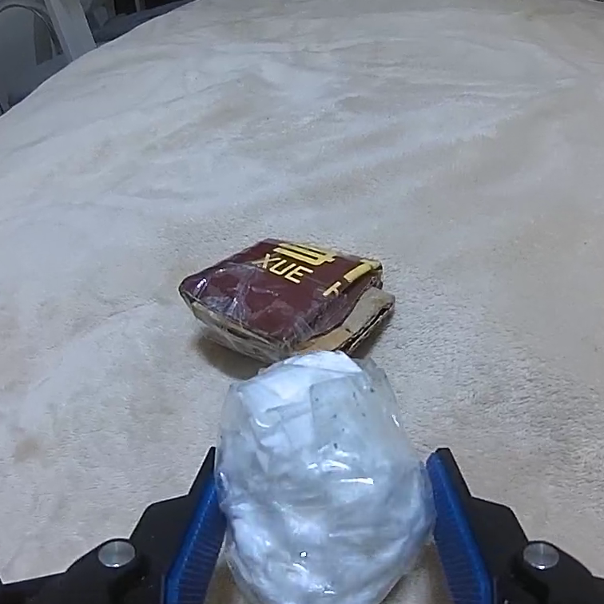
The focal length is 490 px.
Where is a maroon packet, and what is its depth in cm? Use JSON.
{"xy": [276, 301], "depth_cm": 15.7}
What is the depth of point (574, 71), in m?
0.35
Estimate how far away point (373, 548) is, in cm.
9.1
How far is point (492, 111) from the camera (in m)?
0.28
